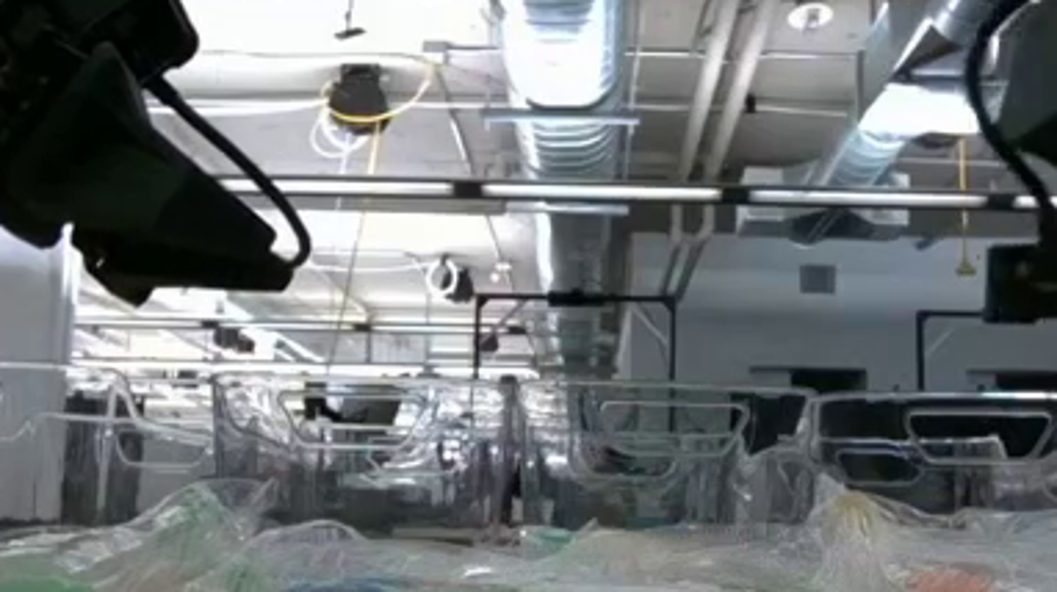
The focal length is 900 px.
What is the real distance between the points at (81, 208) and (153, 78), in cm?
11.7
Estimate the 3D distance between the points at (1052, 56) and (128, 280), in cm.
36.4
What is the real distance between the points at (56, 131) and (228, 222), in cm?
5.7
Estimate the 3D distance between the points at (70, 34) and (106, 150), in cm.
5.2
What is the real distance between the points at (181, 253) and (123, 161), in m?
0.053
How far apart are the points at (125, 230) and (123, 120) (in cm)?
3.7
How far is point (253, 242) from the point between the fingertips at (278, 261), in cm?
2.2
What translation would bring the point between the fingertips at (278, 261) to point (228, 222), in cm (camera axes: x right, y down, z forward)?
-1.0, -0.9, -2.4
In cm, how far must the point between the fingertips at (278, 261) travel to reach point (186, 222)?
3.8
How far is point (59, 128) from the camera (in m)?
0.290
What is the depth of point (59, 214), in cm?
30.3
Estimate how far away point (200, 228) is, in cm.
31.7
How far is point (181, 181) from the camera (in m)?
0.315
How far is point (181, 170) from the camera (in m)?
0.315
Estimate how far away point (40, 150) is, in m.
0.288
